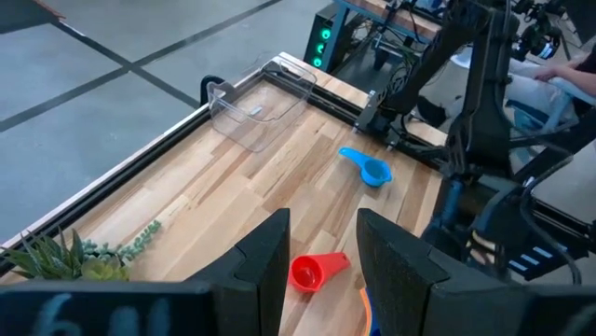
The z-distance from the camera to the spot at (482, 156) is forty centimetres.
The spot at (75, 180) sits one hundred forty-six centimetres from the camera.
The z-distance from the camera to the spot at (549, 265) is eighty centimetres.
